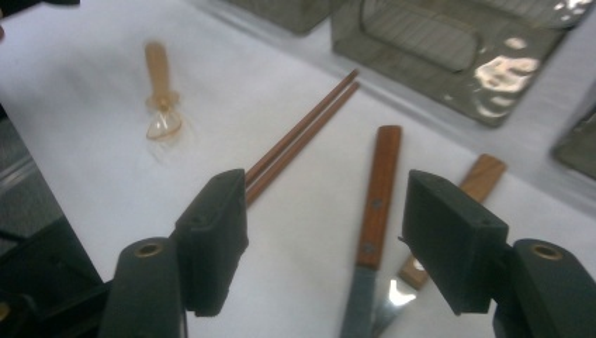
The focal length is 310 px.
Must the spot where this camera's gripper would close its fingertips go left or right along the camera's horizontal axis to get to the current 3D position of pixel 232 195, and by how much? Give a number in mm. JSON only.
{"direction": "left", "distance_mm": 26}

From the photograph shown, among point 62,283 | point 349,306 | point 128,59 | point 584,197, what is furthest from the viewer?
point 128,59

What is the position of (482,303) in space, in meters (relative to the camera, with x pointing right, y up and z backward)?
(0.043, -0.031, -0.071)

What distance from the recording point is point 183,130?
0.239 m

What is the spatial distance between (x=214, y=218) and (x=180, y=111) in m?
0.204

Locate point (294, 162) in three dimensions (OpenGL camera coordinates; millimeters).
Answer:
(-2, 4, -212)

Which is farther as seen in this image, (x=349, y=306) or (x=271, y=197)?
(x=271, y=197)

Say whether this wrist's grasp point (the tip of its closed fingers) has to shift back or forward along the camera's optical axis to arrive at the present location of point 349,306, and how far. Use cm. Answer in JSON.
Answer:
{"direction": "forward", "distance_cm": 4.1}

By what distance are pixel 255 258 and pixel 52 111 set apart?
0.232 meters

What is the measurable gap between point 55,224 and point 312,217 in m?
0.328

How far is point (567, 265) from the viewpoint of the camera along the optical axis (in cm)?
6.0

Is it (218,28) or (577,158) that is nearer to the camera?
(577,158)

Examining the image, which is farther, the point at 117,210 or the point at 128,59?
the point at 128,59

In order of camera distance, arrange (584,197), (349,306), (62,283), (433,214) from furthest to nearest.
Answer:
(62,283) > (584,197) > (349,306) > (433,214)

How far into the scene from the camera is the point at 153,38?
31.0 cm

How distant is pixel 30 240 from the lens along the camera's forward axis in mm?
342

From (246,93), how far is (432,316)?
20.3cm

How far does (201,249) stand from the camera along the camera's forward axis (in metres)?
0.067

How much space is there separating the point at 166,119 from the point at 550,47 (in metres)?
0.253

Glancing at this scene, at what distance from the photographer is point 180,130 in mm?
240

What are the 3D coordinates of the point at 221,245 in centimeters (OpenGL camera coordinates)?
(-1.8, -1.8, -7.2)

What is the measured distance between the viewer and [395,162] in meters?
0.192

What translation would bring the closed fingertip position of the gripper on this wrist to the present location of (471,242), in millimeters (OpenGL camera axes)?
(30, -10, 45)

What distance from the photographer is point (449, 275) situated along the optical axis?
0.249 ft

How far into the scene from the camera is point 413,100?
0.231 meters

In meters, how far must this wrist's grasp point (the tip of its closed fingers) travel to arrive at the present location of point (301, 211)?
0.082

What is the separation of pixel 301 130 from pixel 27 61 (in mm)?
300
